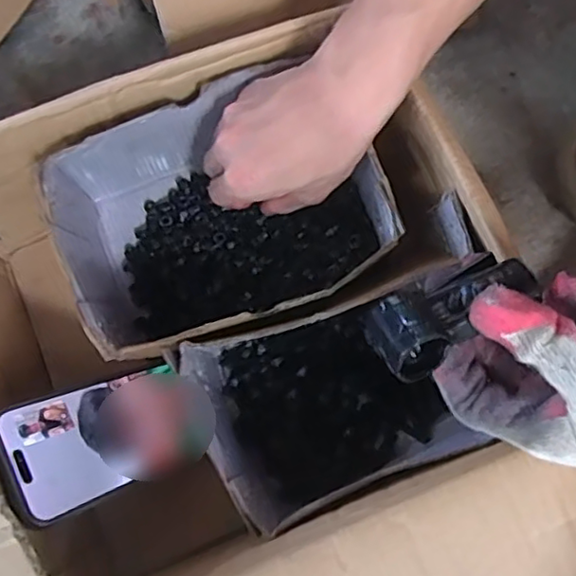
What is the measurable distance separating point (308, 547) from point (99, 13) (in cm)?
47.8

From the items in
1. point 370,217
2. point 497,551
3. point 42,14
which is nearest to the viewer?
point 497,551

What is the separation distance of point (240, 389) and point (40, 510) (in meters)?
0.156

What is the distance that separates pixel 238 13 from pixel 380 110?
0.166 metres

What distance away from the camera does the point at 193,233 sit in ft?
1.563

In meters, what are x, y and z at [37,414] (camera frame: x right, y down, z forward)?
(-0.148, 0.075, 0.376)

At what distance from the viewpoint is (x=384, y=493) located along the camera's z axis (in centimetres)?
35.1

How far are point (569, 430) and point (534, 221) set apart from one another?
268mm

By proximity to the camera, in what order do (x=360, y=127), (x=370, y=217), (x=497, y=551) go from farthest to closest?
(x=370, y=217), (x=360, y=127), (x=497, y=551)

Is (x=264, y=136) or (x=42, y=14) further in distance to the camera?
(x=42, y=14)

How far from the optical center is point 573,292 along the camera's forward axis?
293 mm

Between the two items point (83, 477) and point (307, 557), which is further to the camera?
point (83, 477)

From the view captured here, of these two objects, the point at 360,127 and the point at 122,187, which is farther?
the point at 122,187

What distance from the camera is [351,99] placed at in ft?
1.172

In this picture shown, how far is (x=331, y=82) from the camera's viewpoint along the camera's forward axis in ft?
1.180

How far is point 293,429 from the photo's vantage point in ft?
1.449

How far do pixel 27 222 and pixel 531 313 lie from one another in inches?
14.95

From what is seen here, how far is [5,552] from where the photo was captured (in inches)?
11.97

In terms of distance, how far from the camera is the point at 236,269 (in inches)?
18.23

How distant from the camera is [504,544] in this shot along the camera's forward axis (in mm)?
322

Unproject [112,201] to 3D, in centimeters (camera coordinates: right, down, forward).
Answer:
(-13.8, -6.8, 49.5)

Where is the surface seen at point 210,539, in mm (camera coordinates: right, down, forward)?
(-55, 180, 452)

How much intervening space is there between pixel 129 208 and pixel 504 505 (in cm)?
34.2
